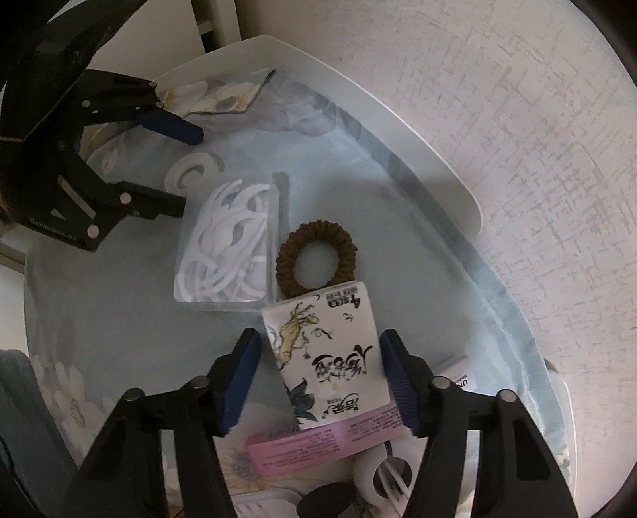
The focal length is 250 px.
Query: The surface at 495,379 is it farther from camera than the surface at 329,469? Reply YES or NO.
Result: YES.
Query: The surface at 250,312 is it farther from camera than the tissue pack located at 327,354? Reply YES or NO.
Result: YES.
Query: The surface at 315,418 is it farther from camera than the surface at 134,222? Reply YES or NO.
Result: NO.
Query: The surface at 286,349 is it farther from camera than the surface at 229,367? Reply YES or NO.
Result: YES.
